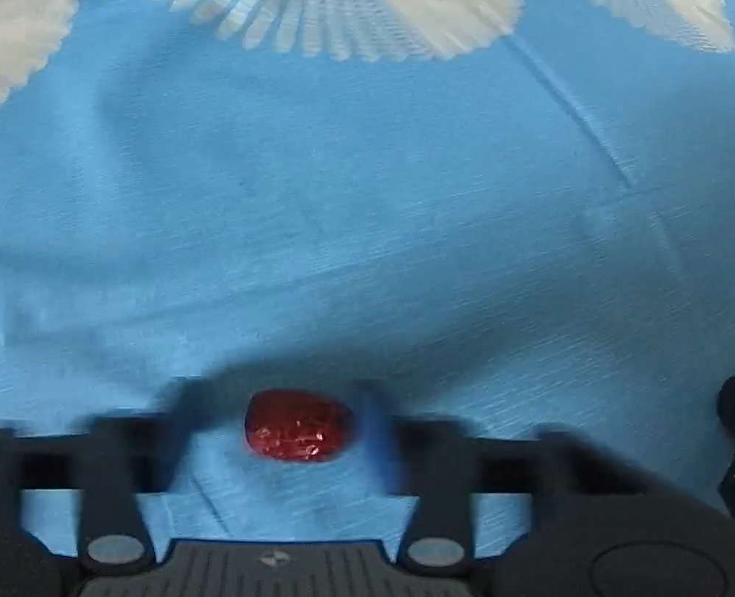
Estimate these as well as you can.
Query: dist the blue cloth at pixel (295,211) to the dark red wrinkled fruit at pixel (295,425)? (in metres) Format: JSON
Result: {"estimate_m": 0.087}
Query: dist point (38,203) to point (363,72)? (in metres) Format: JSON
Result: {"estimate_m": 0.162}
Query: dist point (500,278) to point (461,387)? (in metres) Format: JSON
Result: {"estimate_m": 0.048}
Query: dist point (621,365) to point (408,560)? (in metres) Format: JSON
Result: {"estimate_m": 0.158}
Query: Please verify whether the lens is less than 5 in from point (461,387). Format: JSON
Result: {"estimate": false}
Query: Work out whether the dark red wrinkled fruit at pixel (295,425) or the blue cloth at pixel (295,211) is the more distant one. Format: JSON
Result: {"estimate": "blue cloth"}
